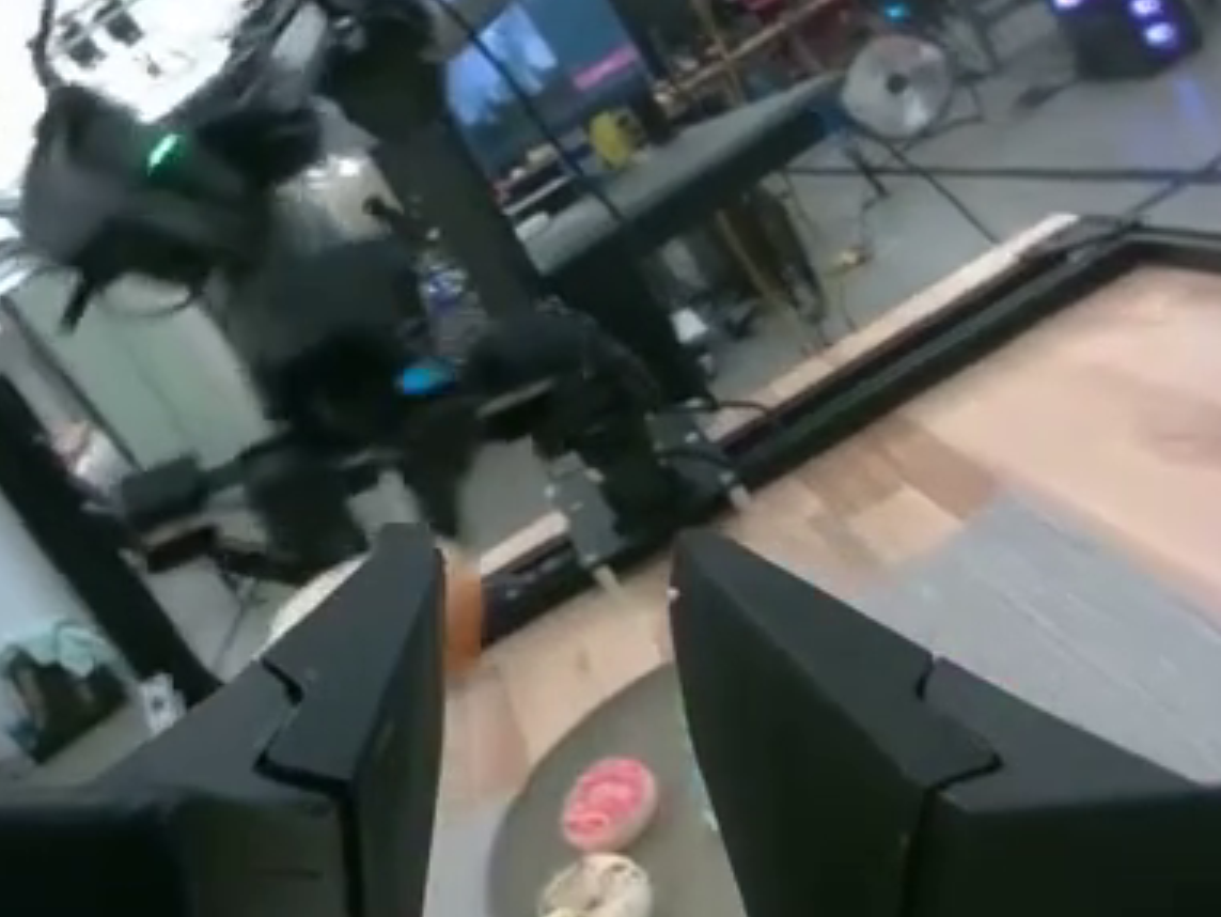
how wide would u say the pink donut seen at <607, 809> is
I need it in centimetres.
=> 4.3
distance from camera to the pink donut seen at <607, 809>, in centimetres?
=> 47.0
